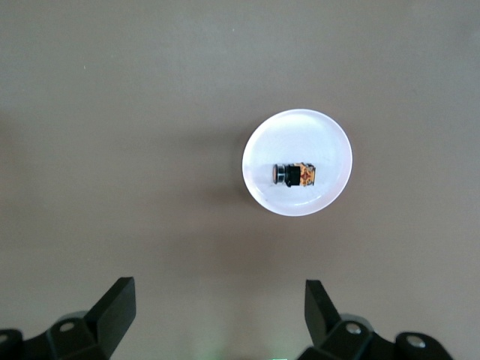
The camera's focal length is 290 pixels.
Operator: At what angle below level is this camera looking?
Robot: 73°
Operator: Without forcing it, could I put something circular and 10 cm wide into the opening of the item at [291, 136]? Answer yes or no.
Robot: Yes
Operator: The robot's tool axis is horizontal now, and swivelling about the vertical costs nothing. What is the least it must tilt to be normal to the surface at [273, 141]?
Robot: 85°
